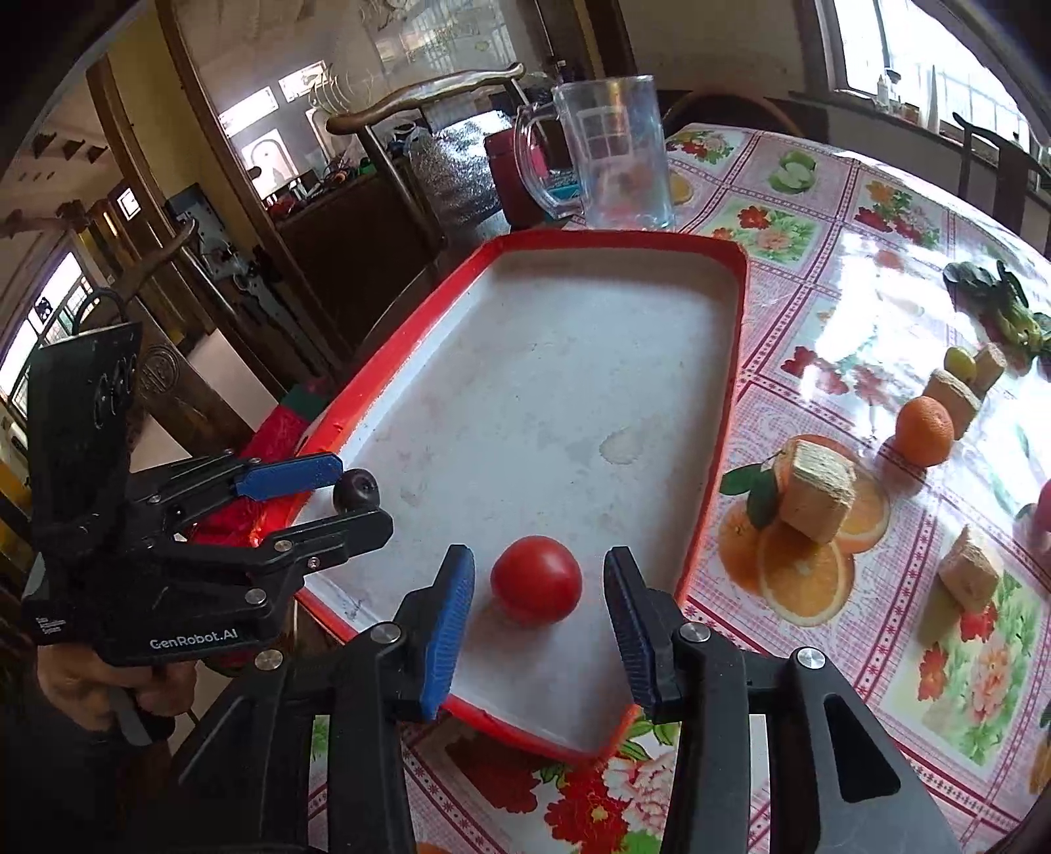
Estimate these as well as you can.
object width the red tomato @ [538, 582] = 1.3 inches
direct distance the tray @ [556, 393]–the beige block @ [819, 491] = 5.6 inches
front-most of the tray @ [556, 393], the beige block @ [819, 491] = the beige block
